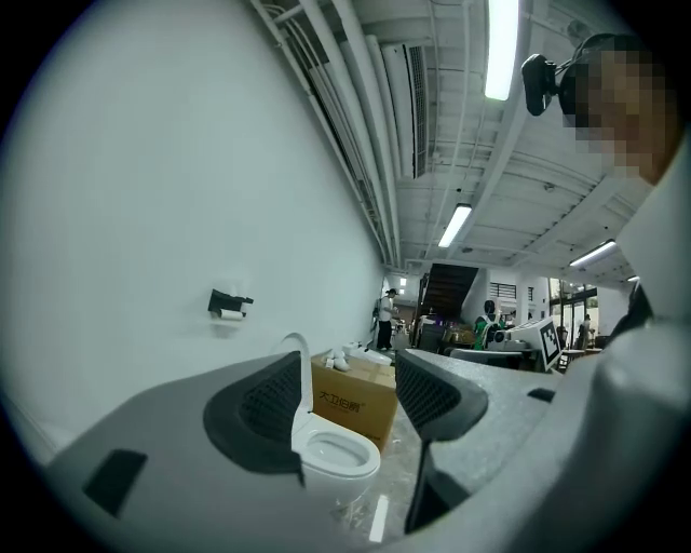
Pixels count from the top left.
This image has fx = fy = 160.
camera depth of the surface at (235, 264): 67.3 cm
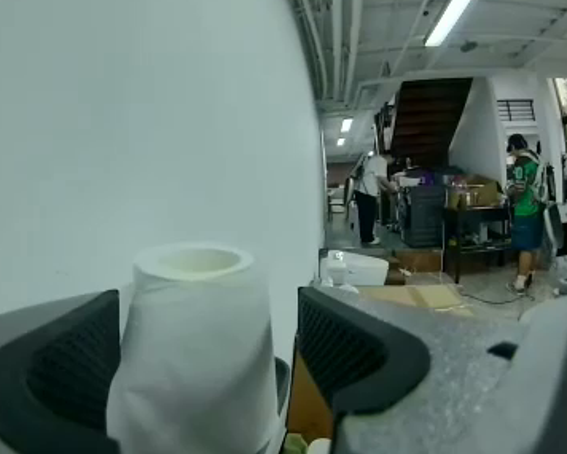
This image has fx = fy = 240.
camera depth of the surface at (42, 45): 5.4 cm
